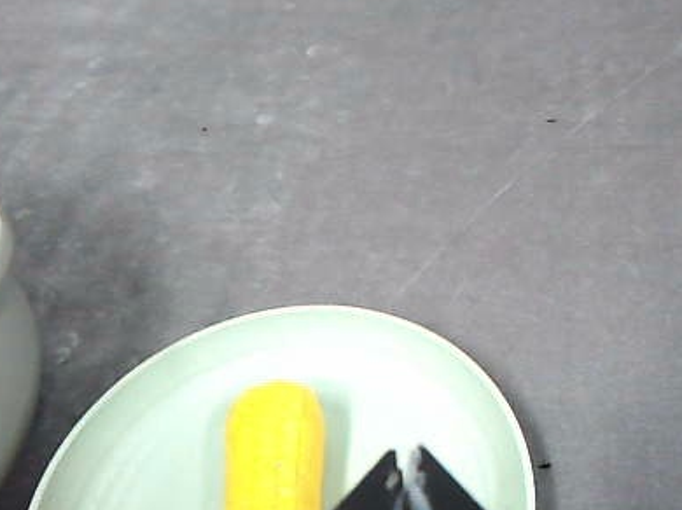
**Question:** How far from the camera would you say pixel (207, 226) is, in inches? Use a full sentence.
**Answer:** Pixel (207, 226) appears at a camera distance of 18.7 in.

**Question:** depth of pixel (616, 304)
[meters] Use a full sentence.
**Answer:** Pixel (616, 304) appears at a camera distance of 0.379 m.

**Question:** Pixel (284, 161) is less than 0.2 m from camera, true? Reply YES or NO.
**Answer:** NO

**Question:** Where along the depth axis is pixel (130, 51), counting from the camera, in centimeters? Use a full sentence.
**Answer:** Pixel (130, 51) is at a depth of 63.9 cm.

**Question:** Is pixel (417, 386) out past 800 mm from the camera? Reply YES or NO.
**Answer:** NO

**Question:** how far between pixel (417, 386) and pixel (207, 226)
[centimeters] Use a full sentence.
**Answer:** Going straight from pixel (417, 386) to pixel (207, 226) covers 18.4 cm.

